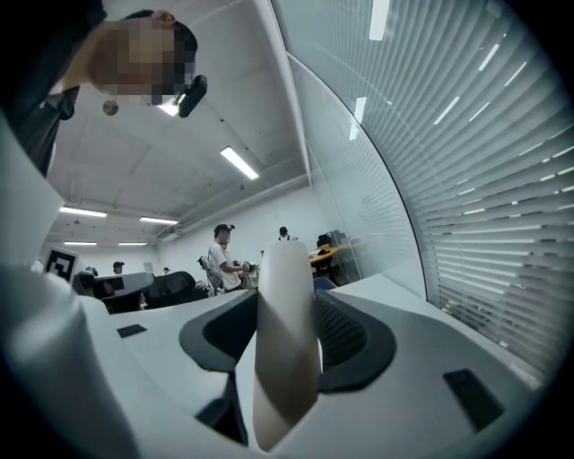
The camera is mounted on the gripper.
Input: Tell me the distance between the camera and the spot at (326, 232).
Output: Around 4.09m.
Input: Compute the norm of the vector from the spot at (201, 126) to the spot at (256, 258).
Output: Just about 3.91m.
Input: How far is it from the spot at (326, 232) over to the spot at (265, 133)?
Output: Estimated: 3.21m.
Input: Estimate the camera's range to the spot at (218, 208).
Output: Roughly 4.51m.
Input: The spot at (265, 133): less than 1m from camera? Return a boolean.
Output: false
